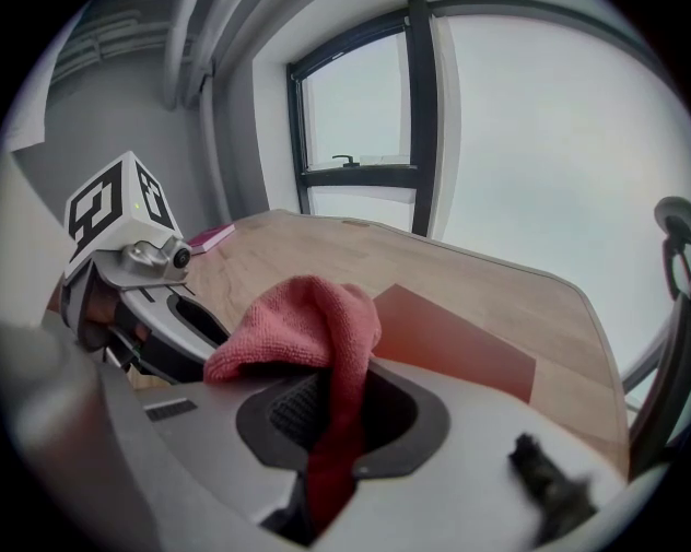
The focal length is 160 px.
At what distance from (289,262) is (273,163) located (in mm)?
1033

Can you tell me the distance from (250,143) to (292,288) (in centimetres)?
135.7

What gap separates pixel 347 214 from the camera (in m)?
1.08

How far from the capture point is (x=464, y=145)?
49.3cm

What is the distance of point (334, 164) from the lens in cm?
96.8

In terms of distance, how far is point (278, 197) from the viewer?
1077mm

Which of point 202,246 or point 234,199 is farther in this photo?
point 234,199

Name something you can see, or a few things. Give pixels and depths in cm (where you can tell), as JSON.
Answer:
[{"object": "cloth", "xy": [305, 325], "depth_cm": 8.8}, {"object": "red book", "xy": [464, 340]}]

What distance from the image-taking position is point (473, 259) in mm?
310

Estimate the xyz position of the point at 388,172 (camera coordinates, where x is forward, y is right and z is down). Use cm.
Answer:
(71.0, 20.9, -50.4)

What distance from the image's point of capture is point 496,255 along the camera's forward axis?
59.9cm

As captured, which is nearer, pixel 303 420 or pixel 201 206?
pixel 303 420

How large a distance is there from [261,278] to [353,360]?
273mm

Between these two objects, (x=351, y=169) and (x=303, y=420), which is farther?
(x=351, y=169)

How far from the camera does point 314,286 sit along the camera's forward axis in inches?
3.64

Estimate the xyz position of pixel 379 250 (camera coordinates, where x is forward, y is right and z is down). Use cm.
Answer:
(35.9, 7.6, -5.6)

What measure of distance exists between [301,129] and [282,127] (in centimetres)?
13.0

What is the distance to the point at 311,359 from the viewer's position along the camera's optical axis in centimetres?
8.0
